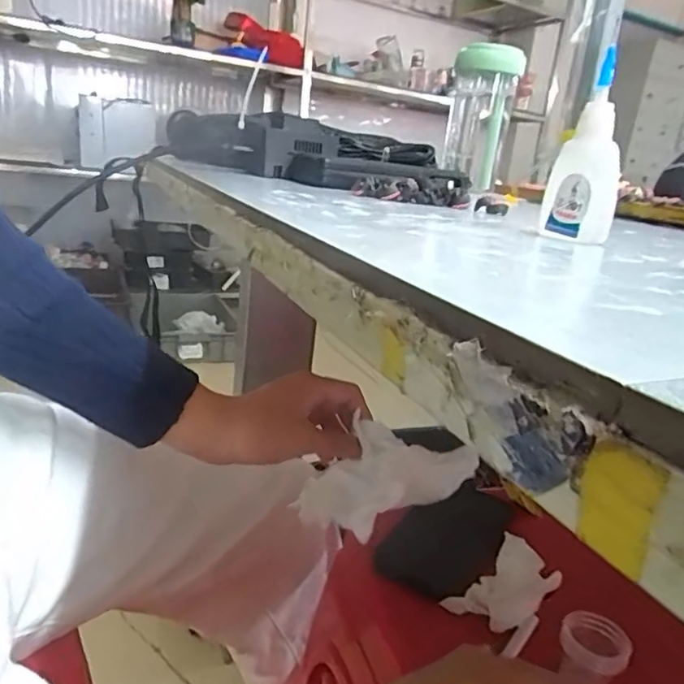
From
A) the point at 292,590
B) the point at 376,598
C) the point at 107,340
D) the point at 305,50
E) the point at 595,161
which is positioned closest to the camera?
the point at 595,161

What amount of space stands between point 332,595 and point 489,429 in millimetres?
436

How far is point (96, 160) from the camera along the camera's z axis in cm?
215.0

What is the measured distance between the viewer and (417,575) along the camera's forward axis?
436 millimetres

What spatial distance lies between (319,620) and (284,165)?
1.387 ft

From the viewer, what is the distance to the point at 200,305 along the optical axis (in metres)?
2.493

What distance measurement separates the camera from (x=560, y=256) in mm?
291

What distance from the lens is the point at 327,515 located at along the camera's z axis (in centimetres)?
39.9

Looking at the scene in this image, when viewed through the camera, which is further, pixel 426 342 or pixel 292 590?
pixel 292 590

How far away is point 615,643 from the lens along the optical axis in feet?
1.159

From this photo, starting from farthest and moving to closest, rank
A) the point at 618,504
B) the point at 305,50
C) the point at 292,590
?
the point at 305,50
the point at 292,590
the point at 618,504

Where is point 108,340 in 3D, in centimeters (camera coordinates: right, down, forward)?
(-14.1, -0.1, 33.8)

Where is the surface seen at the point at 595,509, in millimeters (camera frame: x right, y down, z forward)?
(39, 26, 87)

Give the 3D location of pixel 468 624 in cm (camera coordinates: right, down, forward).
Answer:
(9.0, 20.2, 40.2)

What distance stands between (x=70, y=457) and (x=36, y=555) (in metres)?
0.072

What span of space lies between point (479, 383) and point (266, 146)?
0.477 meters

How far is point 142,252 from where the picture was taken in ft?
8.353

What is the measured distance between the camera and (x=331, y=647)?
48.5cm

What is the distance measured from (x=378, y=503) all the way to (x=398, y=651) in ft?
0.396

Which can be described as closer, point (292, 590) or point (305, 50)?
point (292, 590)

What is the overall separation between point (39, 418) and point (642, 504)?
38.7 centimetres

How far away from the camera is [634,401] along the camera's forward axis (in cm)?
8.3

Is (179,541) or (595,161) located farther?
(179,541)
